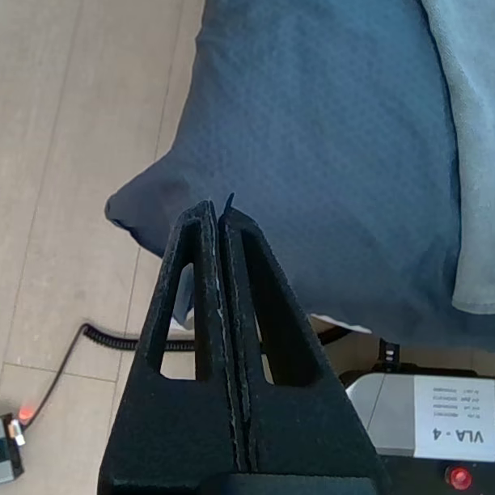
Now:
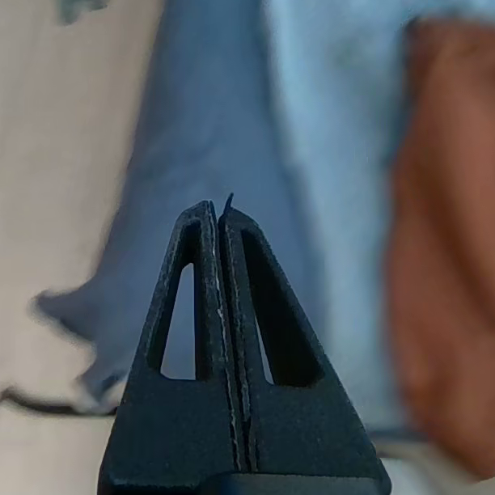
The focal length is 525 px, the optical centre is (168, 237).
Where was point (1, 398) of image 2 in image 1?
[79, 334]
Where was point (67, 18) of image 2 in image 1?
out of view
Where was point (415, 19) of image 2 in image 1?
out of view
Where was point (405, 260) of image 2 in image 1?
out of view
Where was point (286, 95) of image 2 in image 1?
out of view
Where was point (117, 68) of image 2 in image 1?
out of view
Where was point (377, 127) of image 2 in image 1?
out of view
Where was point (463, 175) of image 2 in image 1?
out of view
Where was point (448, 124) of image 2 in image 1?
out of view
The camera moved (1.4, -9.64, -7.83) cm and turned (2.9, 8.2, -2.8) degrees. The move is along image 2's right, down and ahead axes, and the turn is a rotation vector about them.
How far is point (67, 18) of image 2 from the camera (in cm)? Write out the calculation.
Same point in image 1: out of view, so can't triangulate
Depth: about 126.3 cm
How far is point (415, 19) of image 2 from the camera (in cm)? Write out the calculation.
Same point in image 1: out of view, so can't triangulate
Depth: about 48.1 cm
